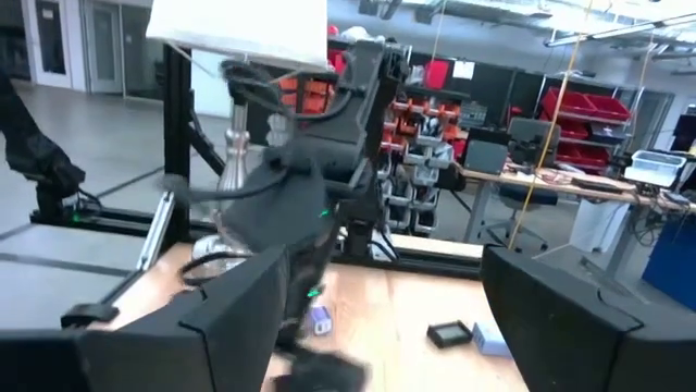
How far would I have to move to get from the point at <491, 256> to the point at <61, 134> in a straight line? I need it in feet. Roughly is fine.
16 feet
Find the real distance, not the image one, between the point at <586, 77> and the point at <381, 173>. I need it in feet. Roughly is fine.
12 feet
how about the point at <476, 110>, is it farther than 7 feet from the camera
yep
